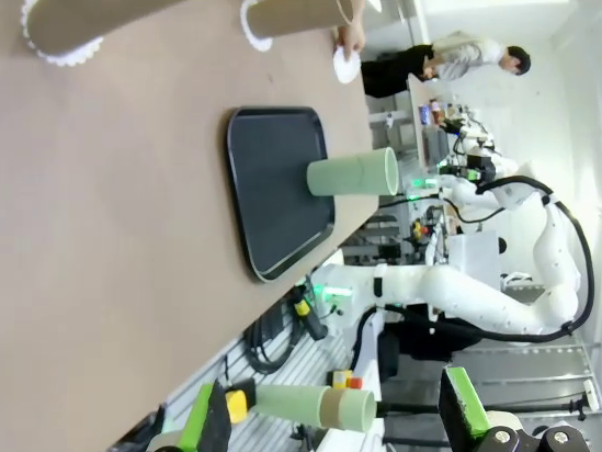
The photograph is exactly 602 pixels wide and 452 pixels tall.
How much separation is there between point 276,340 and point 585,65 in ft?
14.935

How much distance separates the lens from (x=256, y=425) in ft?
2.563

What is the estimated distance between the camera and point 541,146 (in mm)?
4420

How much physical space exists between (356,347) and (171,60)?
1.056 m

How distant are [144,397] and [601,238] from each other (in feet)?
15.269

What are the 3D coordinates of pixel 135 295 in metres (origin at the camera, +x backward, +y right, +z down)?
(-0.382, -0.170, 0.070)

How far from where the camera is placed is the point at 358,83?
3.632 ft

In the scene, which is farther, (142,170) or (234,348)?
(234,348)

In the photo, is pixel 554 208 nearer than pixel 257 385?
No

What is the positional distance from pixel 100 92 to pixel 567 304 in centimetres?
107.2

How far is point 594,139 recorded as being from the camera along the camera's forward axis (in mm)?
3513

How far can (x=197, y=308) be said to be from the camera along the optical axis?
467 mm

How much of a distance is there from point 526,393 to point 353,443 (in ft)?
10.481

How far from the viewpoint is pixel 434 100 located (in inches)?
107.26

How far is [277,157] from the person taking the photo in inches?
26.16

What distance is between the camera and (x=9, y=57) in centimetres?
25.3

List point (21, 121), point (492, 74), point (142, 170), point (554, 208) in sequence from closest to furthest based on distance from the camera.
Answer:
point (21, 121) < point (142, 170) < point (554, 208) < point (492, 74)

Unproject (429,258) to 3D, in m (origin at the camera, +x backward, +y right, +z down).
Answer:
(-2.506, 0.833, 0.207)

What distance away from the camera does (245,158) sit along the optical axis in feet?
1.886

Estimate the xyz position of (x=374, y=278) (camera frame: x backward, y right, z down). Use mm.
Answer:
(-1085, 202, 143)

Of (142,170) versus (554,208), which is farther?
(554,208)

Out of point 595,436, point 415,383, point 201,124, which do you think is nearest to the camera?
point 201,124

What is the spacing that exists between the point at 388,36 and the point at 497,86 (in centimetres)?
183.2
